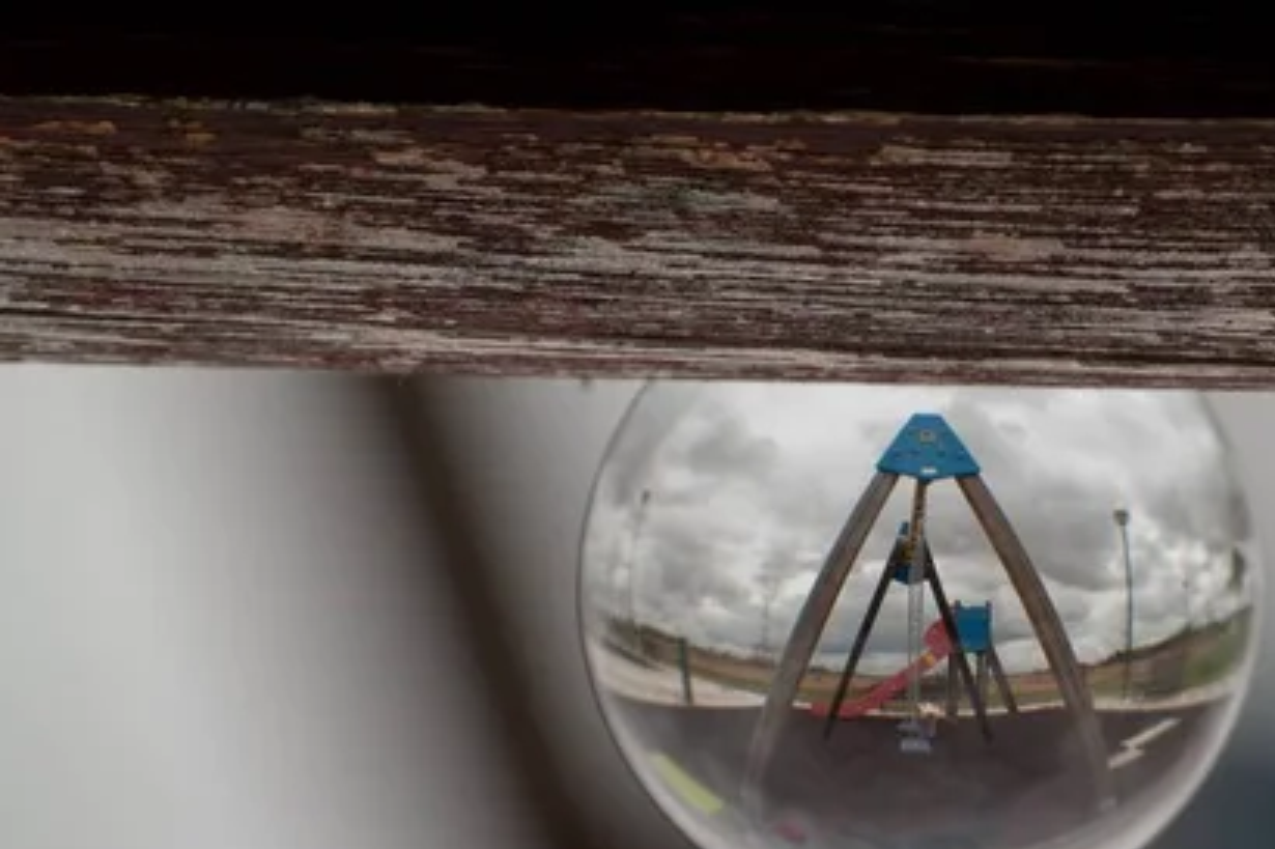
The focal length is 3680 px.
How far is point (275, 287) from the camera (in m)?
0.344
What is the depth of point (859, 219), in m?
0.319
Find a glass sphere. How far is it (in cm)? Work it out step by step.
Position in the image: (918, 632)
Edge pixels: (583, 620), (1254, 645)
Apparent size = √((1254 − 583)² + (645 − 620)²) = 671 px
Physical size ≈ 8.0 cm
Distance from the camera = focal length × physical size ÷ apparent size = 3680 × 8.0 ÷ 671 = 43.9 cm
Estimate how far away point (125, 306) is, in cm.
35.1
